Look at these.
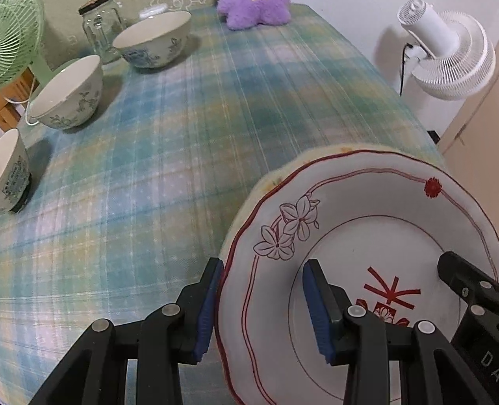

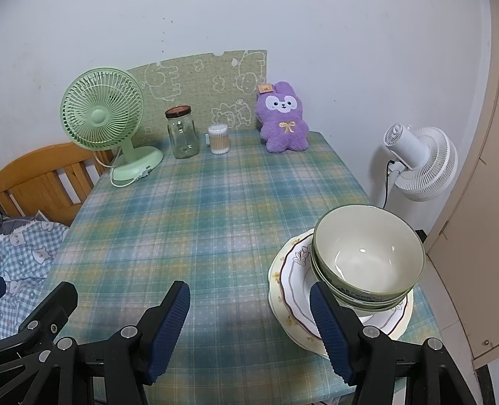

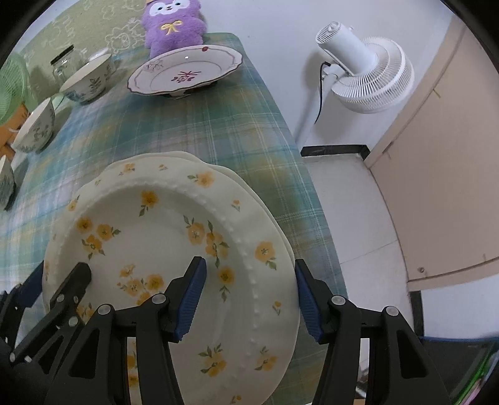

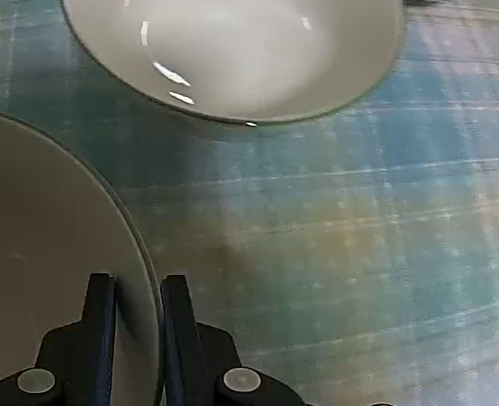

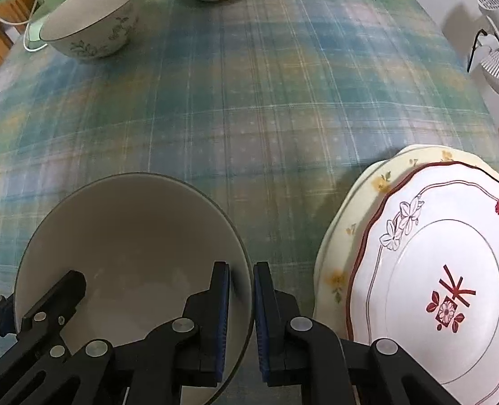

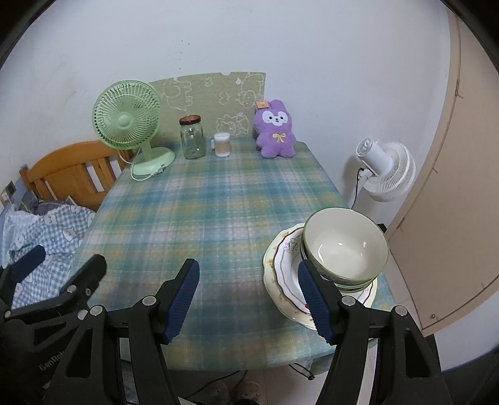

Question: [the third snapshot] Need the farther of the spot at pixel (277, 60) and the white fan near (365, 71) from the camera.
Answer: The spot at pixel (277, 60).

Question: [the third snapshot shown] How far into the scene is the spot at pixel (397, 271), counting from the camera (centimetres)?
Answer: Around 84.0 centimetres.

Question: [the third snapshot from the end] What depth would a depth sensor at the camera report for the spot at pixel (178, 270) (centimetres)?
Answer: Around 18.9 centimetres.

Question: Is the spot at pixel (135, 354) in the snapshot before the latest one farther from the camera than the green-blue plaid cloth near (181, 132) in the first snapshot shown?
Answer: No.

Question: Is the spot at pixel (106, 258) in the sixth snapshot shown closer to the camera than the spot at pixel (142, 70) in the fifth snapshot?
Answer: No.

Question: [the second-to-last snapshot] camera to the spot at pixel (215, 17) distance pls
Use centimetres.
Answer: Around 26.9 centimetres.

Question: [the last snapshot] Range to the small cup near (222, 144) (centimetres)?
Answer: Around 60.1 centimetres.

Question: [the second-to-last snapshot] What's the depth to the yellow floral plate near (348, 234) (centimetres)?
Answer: Around 14.3 centimetres.

